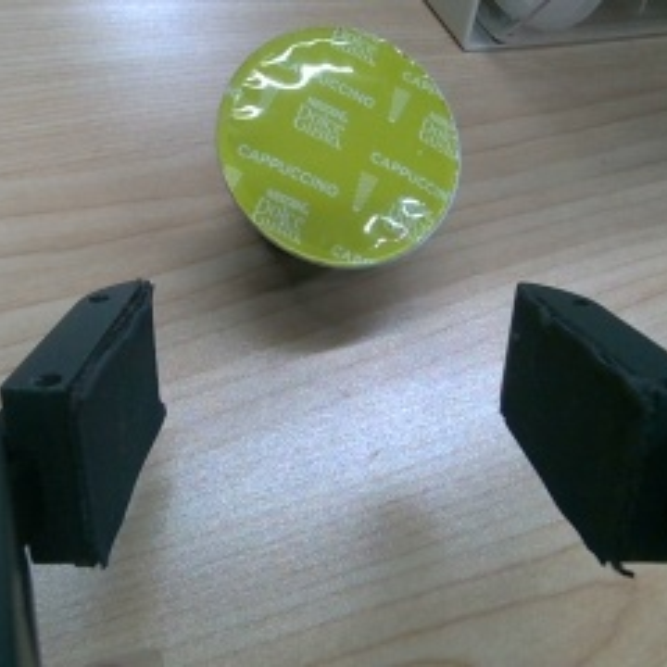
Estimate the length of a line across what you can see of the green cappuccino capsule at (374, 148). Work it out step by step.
True size: about 5.2 cm
Opposite edges: (218, 148), (459, 148)
Size in pixels = 459 - 218 = 241 px
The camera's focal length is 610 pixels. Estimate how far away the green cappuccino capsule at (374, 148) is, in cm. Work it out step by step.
Depth = focal length * true size / size in pixels = 610 * 5.2 / 241 = 13.2 cm
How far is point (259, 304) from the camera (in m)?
0.14
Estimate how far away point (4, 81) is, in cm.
17.2
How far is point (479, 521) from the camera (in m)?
0.12
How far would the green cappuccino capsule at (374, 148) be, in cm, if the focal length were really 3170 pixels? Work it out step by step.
Depth = focal length * true size / size in pixels = 3170 * 5.2 / 241 = 68.4 cm
